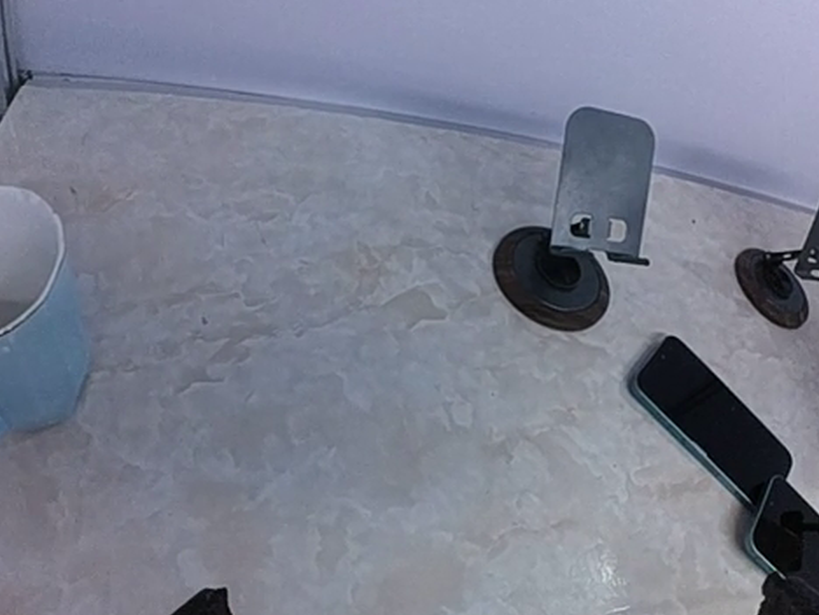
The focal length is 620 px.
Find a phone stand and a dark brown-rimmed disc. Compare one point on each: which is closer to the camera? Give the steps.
Phone stand: pixel (767, 282), depth ≈ 55.9 cm
Dark brown-rimmed disc: pixel (562, 291), depth ≈ 44.4 cm
Depths: 44.4 < 55.9
Closer: dark brown-rimmed disc
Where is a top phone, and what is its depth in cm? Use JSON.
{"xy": [678, 389], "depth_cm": 43.5}
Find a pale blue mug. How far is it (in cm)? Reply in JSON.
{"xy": [9, 346], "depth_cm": 19.0}
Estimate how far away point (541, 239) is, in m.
0.468
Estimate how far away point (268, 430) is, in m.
0.319
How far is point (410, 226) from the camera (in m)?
0.440
